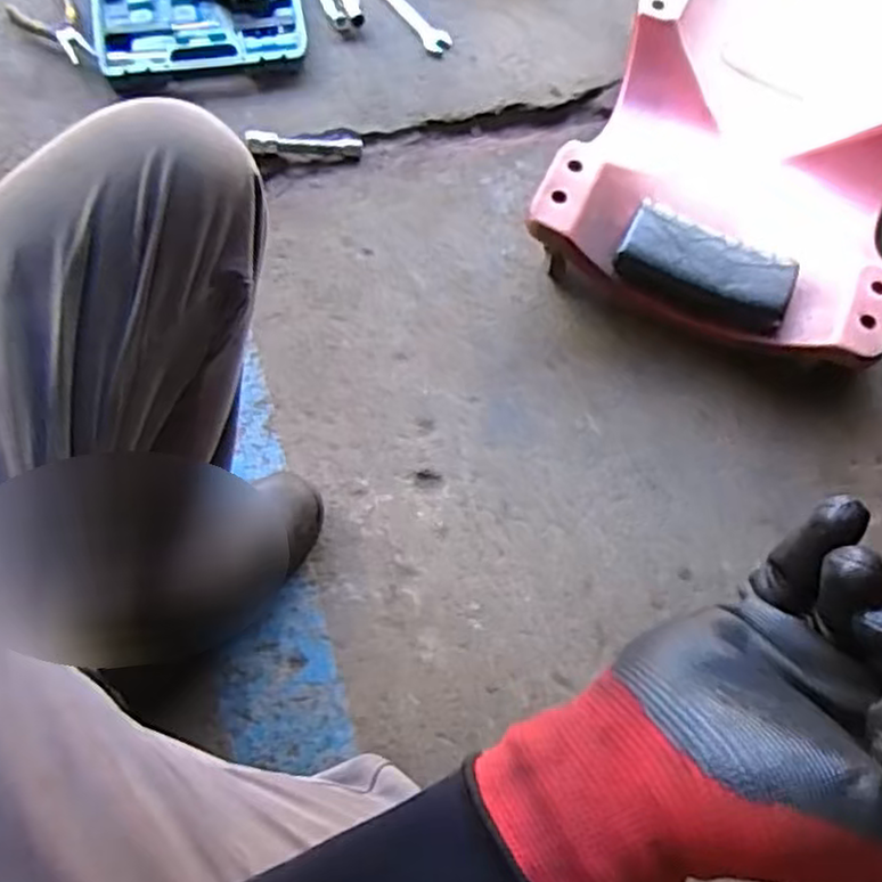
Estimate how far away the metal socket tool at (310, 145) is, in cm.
105.5
